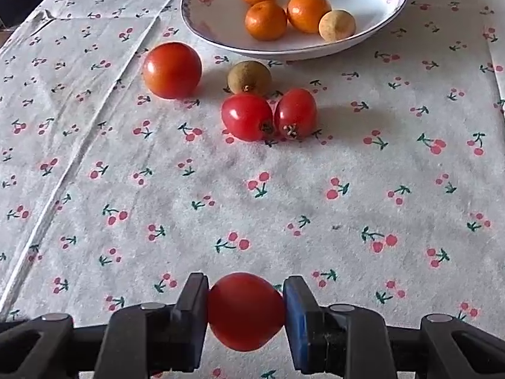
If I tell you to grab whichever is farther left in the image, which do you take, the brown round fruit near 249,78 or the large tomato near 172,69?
The large tomato
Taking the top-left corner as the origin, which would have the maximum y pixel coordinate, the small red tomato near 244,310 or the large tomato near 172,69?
The small red tomato
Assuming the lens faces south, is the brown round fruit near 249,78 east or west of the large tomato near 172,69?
West
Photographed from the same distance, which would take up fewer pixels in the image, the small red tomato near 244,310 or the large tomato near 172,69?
The small red tomato
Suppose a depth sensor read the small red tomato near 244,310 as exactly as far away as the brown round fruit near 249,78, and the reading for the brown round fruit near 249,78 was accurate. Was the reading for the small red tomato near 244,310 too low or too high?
Too high
